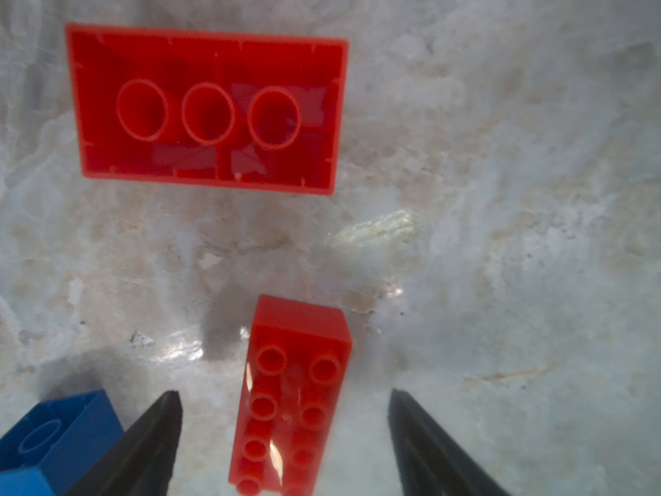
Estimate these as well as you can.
Identify whichever of the point at (611, 50) and the point at (348, 464) lies farther from the camera. Tell me briefly.

Farther: the point at (348, 464)

How distant is the point at (607, 62) from the point at (428, 142), in cm? Tell me briefly.

That's roughly 5.1 cm.

What's the z-distance of the point at (611, 47) from the camera, in cm? Tell me briefly.

Estimated at 9.2 cm.

